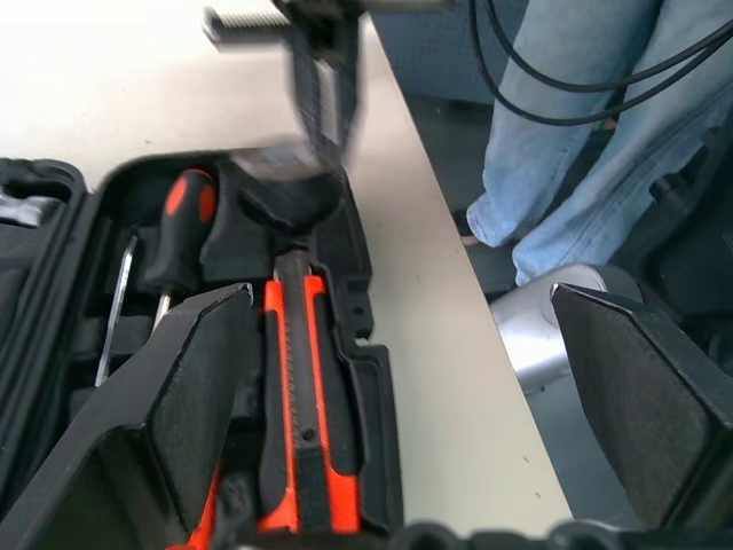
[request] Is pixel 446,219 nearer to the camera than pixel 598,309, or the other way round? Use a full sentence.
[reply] Between pixel 598,309 and pixel 446,219, the one closer to the camera is pixel 598,309.
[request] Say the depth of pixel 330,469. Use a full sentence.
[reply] The estimated depth of pixel 330,469 from the camera is 0.157 m.
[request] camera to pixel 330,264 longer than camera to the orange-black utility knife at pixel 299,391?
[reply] yes
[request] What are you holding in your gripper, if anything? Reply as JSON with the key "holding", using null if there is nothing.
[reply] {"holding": null}
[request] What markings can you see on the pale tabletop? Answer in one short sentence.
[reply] The pale tabletop has a few small dark specks on it.
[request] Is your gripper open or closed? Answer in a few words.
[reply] It is open.
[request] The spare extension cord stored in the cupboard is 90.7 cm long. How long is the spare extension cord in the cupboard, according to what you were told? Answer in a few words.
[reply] 90.7 cm
